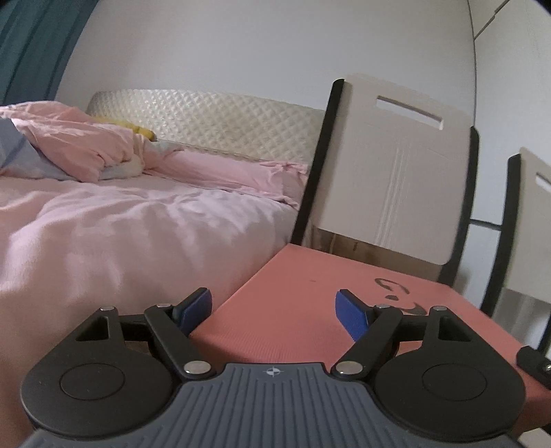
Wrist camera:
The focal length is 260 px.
The depth of pixel [299, 87] is 1242 millimeters.
The distance from the camera to pixel [189, 91] is 1274 millimeters.
The distance between the lens and pixel [460, 227] is 404 millimeters.
A straight line from pixel [299, 87] to pixel [189, 91] would be 625 millimeters long.
Relative to the camera, pixel [320, 223] sits at a depth of 459 millimeters.
